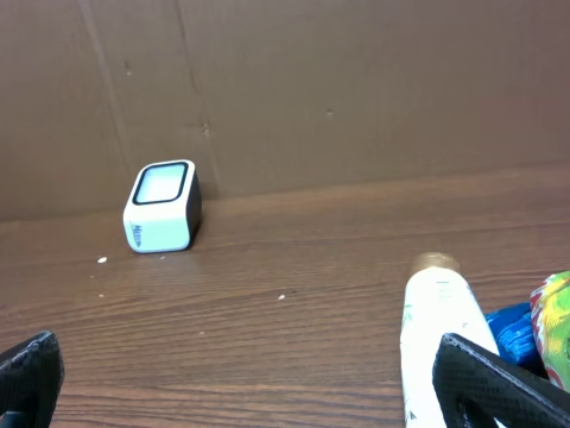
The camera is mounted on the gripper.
- Give me the range from the camera to pixel (222, 269).
- 455 mm or so.
- From this vantage point, how far off is pixel (475, 29)?
- 520 mm, roughly.
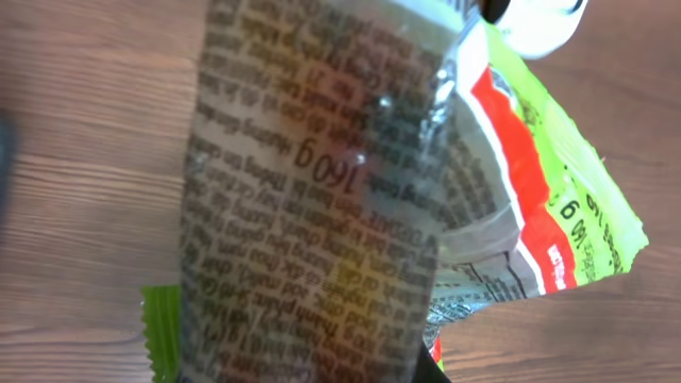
- Give me the range from the camera to pixel (371, 270).
- 62 mm or so.
- From this vantage point, how far off is pixel (583, 263)?
- 96 mm, roughly.
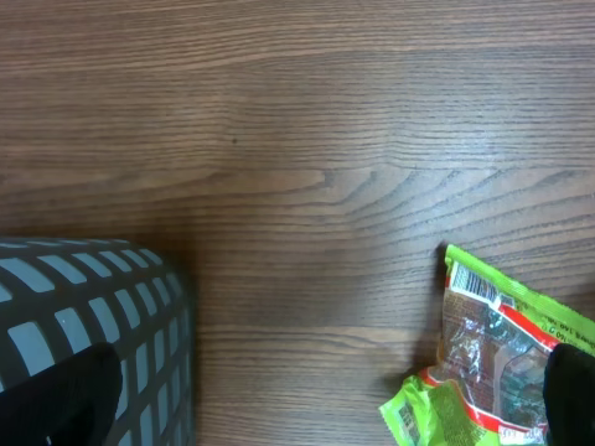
- Give me the range from the camera to pixel (149, 203).
- 335 mm or so.
- From this vantage point, how far off is pixel (243, 378)?
- 335 mm, roughly.
